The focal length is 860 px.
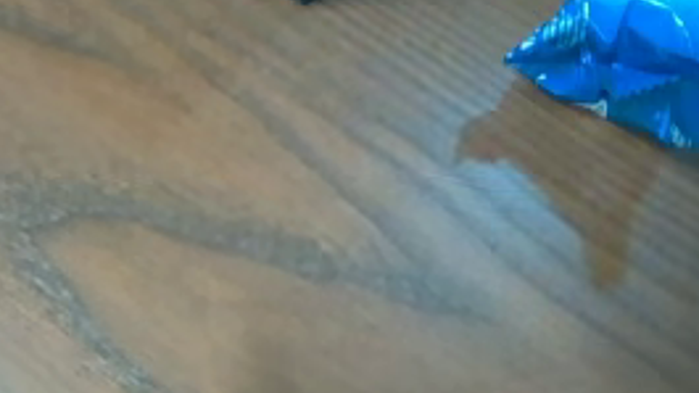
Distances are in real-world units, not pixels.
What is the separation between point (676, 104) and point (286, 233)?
0.336 ft

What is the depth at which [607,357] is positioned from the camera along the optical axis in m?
0.202

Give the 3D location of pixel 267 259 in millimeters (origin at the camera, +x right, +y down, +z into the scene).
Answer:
(-19, 14, 200)

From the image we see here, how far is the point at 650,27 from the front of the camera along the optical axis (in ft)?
0.662

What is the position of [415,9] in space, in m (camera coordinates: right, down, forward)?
(0.018, -0.053, 0.238)

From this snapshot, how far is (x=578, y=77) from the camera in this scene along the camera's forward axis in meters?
0.221

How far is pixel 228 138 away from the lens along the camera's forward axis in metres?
0.212

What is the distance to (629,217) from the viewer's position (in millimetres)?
219

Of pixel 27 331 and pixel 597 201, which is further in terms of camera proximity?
pixel 597 201

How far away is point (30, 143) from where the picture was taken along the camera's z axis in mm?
203

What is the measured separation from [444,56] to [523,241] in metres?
0.055

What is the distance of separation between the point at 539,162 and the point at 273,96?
0.071 m

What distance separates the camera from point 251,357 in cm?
18.9

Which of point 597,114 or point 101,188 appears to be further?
point 597,114

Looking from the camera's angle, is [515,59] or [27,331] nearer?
[27,331]

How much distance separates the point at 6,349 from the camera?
18.2 centimetres

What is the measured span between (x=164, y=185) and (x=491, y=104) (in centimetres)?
8.8

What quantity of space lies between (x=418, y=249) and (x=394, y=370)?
3.0cm

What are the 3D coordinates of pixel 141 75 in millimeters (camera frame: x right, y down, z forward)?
(-53, -31, 215)

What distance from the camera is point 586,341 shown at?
0.203 meters
